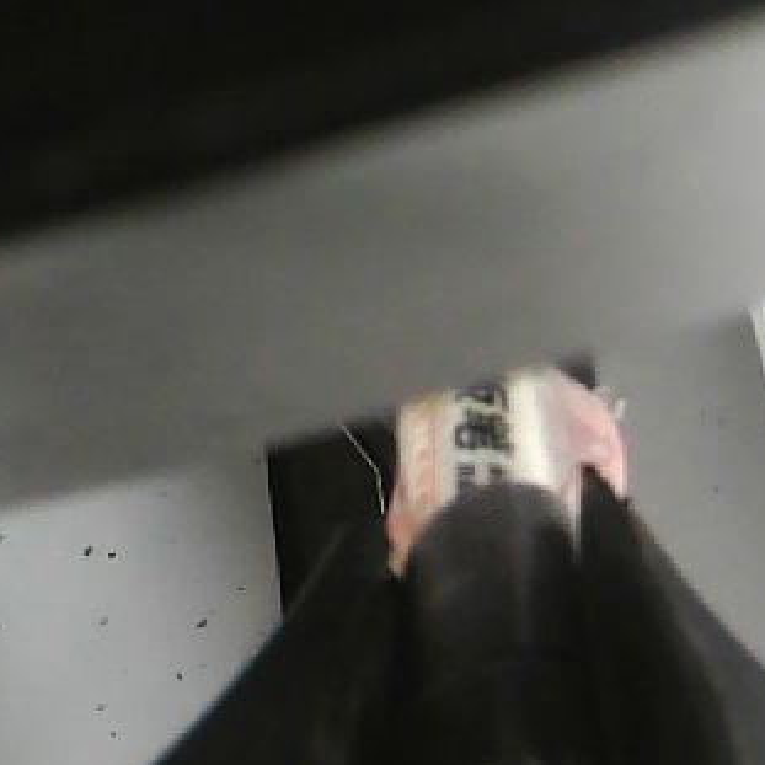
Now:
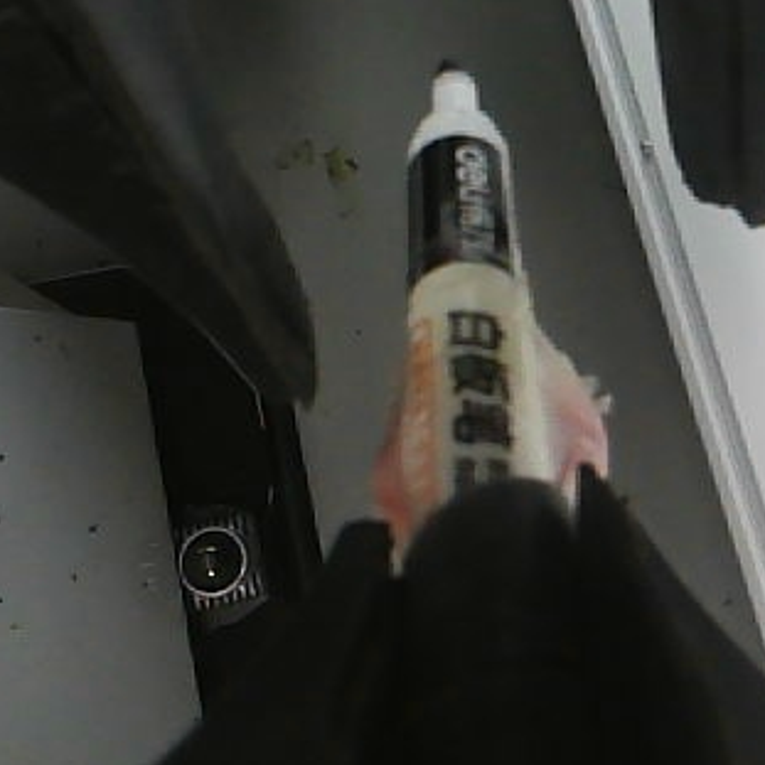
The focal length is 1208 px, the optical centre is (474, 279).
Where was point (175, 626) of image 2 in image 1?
hidden
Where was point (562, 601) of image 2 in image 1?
on the gripper
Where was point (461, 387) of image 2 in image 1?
moved
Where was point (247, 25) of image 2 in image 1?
hidden
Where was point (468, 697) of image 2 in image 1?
on the gripper
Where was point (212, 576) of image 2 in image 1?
hidden
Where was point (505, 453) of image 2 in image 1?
moved
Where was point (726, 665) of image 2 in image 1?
on the gripper
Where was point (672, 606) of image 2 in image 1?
on the gripper
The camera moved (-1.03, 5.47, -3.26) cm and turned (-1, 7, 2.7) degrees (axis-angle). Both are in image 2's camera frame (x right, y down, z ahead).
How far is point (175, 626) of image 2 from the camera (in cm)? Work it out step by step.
Same point in image 1: hidden, so can't triangulate
Depth by eye ≈ 86.2 cm
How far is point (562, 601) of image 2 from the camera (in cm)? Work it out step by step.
Same point in image 1: it moves with the camera, so can't triangulate
Depth by eye ≈ 9.4 cm
